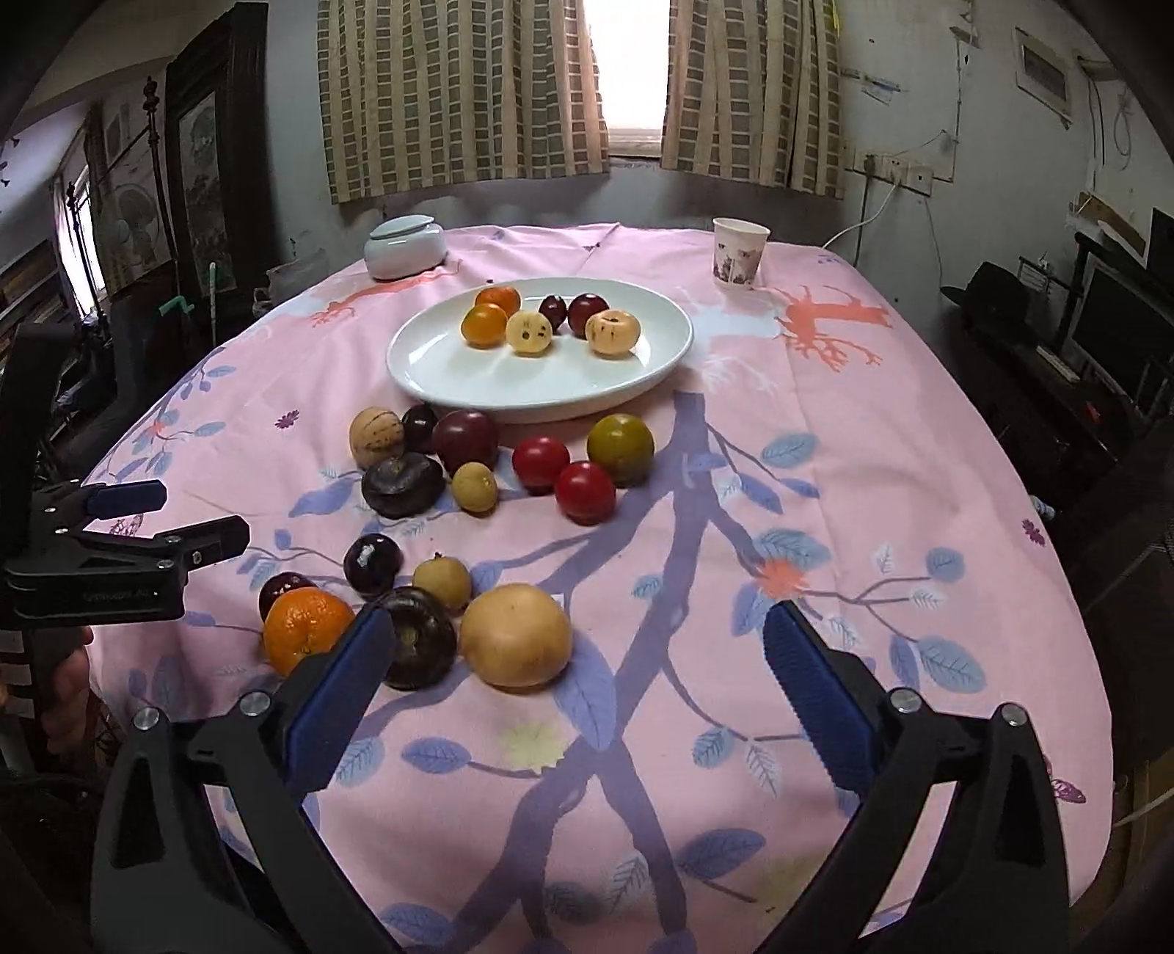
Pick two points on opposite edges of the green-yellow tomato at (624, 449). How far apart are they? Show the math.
Physical size ≈ 4.1 cm
Endpoints: (597, 422), (649, 474)
Size in pixels = √((649 − 597)² + (474 − 422)²) = 74 px
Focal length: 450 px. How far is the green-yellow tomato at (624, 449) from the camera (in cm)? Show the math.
Distance from the camera = focal length × physical size ÷ size in pixels = 450 × 4.1 ÷ 74 = 24.9 cm
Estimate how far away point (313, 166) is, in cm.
112.2
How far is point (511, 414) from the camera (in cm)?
27.7
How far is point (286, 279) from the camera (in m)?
0.979
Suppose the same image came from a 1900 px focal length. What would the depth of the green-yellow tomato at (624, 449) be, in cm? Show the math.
Distance from the camera = focal length × physical size ÷ size in pixels = 1900 × 4.1 ÷ 74 = 105.3 cm
